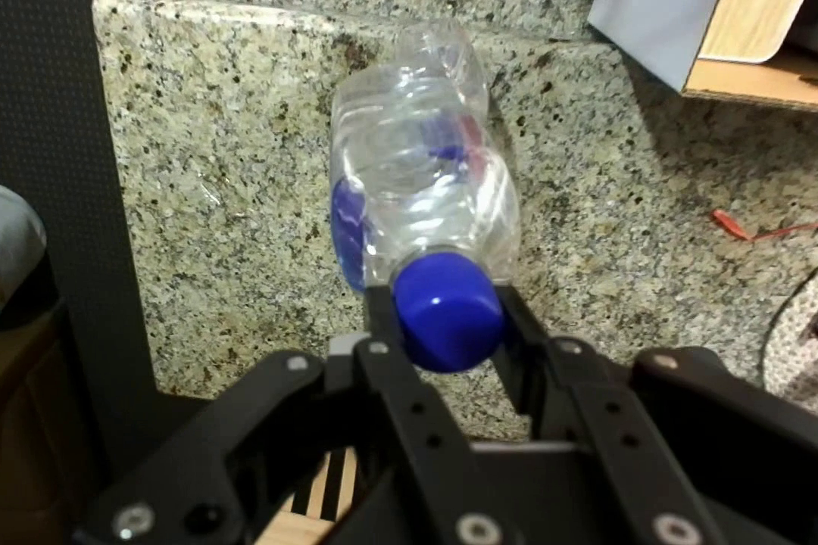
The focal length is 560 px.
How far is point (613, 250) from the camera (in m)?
0.566
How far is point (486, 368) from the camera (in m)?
0.675
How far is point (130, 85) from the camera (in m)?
0.529
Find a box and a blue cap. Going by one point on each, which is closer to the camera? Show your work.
Box: at (767, 66), depth ≈ 41.6 cm
Blue cap: at (448, 303), depth ≈ 15.2 cm
Compare the depths: 15.2 < 41.6
Closer: blue cap
